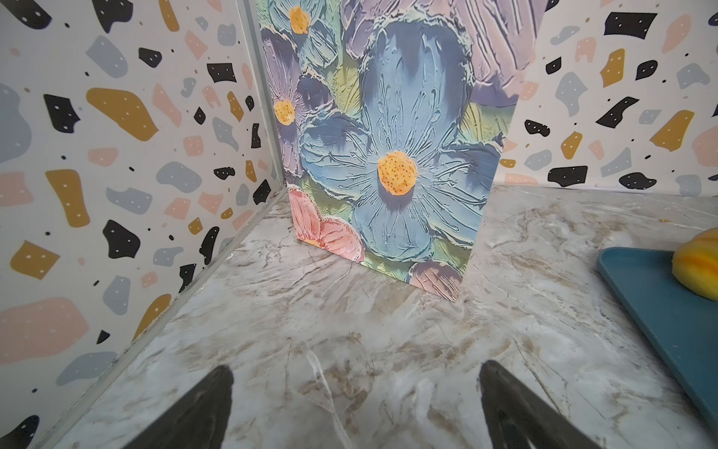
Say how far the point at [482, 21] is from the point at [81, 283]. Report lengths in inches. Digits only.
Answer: 15.2
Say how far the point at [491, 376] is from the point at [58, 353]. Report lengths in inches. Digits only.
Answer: 14.1
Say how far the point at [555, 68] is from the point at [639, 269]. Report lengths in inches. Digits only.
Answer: 11.1
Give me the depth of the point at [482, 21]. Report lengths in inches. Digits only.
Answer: 5.6
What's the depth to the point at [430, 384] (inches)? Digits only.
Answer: 7.7
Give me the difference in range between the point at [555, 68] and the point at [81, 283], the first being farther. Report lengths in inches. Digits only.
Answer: 4.8
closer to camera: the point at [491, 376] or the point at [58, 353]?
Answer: point at [491, 376]
